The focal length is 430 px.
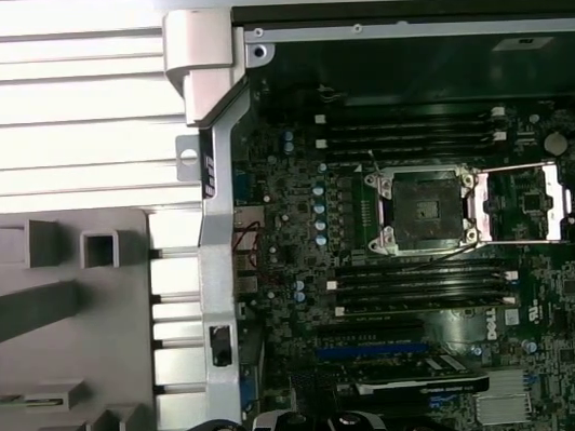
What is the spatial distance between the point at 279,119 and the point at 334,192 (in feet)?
0.253

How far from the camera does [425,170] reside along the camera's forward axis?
1.186 feet

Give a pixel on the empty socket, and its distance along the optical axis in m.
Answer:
[422,211], 0.360 m

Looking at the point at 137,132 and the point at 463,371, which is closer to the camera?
the point at 463,371

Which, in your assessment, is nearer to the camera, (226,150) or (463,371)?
(226,150)

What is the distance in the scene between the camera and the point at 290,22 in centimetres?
21.4

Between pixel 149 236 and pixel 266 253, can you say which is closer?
pixel 266 253

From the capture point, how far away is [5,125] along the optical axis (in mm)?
381

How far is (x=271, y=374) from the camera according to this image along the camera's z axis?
0.351 meters

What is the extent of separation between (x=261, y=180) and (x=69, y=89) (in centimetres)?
19.4

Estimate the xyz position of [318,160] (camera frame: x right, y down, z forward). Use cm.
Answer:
(2.6, -4.6, 36.0)

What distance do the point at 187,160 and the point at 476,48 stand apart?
17.1 cm

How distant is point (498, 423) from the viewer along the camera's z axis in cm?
35.3

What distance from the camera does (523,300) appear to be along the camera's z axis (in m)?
0.361

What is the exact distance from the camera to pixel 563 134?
36.7cm

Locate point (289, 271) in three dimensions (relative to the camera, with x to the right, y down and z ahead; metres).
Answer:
(0.001, 0.047, 0.357)

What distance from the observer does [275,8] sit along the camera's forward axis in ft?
0.700

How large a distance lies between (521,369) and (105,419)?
1.135 feet
